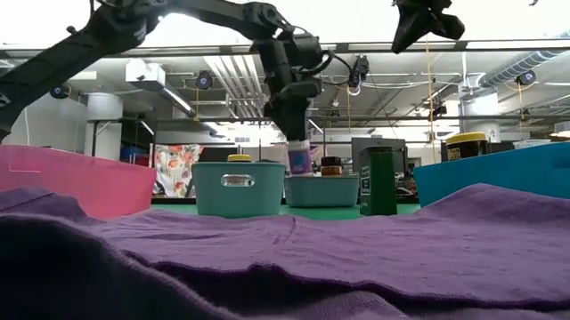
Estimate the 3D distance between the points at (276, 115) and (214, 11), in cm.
22.8
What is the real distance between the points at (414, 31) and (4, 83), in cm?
61.8
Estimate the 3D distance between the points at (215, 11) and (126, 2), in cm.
14.9
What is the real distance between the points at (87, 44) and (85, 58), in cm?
2.0
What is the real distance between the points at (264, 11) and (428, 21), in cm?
29.3
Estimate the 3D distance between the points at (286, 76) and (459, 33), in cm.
31.4
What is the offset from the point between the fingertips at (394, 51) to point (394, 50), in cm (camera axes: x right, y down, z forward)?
-0.1, 0.1, -0.7
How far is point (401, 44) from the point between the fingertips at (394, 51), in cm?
1.6
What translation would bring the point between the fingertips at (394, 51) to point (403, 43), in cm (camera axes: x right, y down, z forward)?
1.1, -0.8, -1.6
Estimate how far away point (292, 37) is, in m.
0.597
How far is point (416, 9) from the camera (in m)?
0.461
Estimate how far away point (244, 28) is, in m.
0.577
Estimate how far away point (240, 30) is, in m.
0.584
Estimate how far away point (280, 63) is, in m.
0.573
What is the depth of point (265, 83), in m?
0.604
